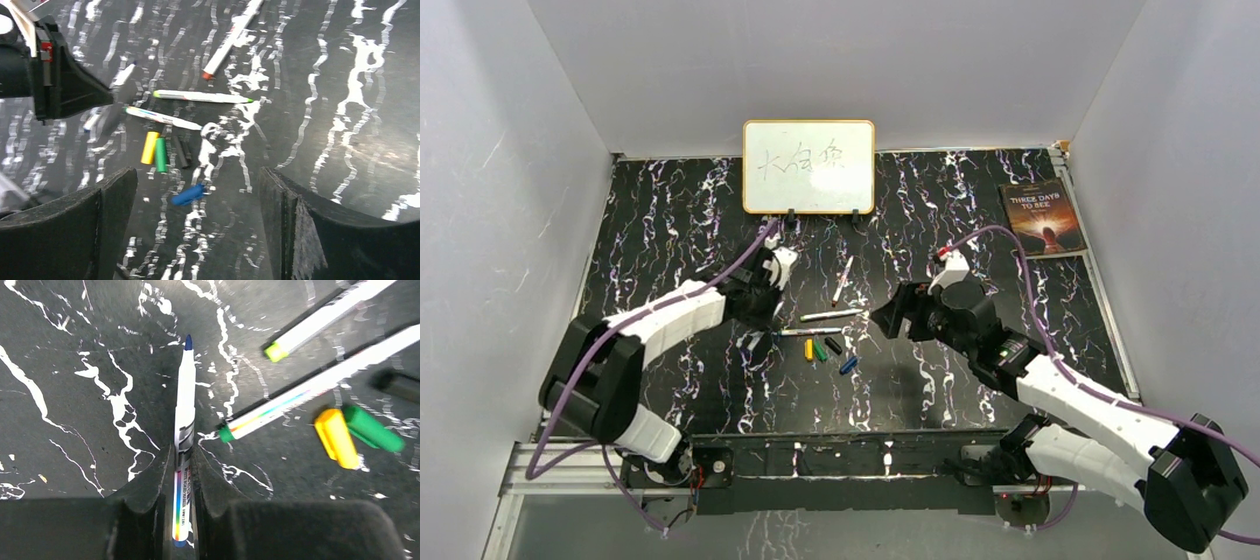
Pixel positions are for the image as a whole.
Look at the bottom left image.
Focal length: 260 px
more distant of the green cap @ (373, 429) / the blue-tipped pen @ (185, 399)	green cap
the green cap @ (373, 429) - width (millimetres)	16
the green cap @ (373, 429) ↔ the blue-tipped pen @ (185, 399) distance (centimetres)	11.7
